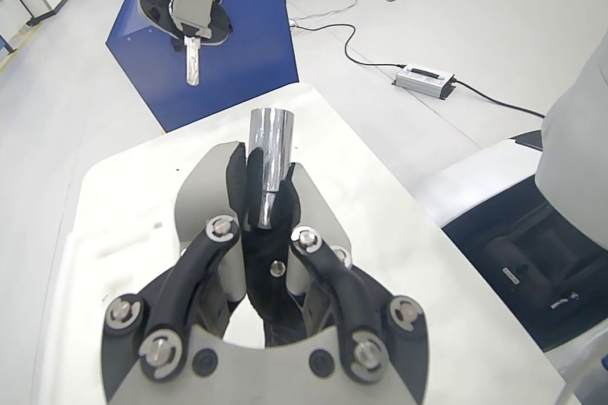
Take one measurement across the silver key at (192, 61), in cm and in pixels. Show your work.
Physical size ≈ 3.0 cm
Edges: (192, 37), (192, 85)
Size in the image = 85 - 37 = 48 px
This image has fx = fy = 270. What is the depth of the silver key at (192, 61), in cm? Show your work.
Depth = focal length × physical size / size in the image = 270 × 3.0 / 48 = 16.9 cm
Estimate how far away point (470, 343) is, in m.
0.28
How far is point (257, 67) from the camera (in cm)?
69.0
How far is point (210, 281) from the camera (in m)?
0.08
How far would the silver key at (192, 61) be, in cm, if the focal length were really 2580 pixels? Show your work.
Depth = focal length × physical size / size in the image = 2580 × 3.0 / 48 = 161.2 cm
